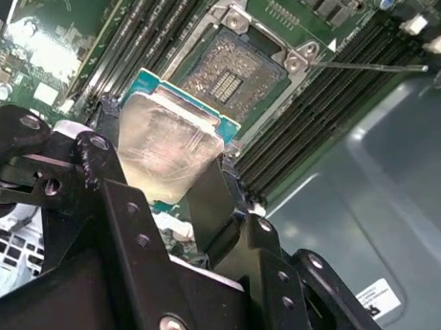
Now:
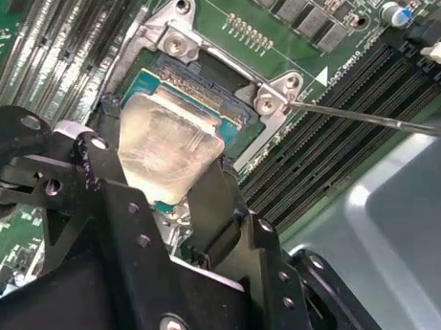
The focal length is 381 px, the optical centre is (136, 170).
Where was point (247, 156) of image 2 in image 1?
[276, 105]
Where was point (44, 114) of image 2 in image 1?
[135, 71]
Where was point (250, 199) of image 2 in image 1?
[277, 138]
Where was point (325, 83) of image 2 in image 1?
[334, 50]
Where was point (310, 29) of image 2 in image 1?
[325, 11]
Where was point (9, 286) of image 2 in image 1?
hidden
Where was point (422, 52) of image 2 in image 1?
[400, 26]
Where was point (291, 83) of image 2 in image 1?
[310, 50]
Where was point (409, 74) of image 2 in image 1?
[393, 43]
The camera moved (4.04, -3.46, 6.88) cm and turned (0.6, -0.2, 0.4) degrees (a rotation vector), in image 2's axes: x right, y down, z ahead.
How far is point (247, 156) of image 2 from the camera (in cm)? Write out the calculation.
Same point in image 1: (276, 105)
Lens distortion: small
With the camera's turn undone = (276, 105) rotated by (-0.6, 0.2, -0.4) degrees = (277, 108)
Shift in y = 108 − 156 = -48 px
Pixels from centre = 108 − 170 = -62 px
Depth = (focal length × move down − pixels from centre × move ahead) ÷ shift = (381 × (-3.46) − (-62) × 6.88) ÷ (-48) = (-1318.26 − (-426.56)) ÷ (-48) = -891.7 ÷ (-48) = 18.6 cm
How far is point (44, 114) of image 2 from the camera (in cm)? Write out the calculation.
Same point in image 1: (135, 71)
Lens distortion: small
With the camera's turn undone = (135, 71) rotated by (-0.6, 0.2, -0.4) degrees = (136, 75)
Shift in x = 136 − 44 = 92 px
Pixels from centre = 136 − 136 = 0 px
Depth = (focal length × move right − pixels from centre × move ahead) ÷ shift = (381 × 4.04 − 0 × 6.88) ÷ 92 = (1539.24 − 0) ÷ 92 = 1539.24 ÷ 92 = 16.7 cm
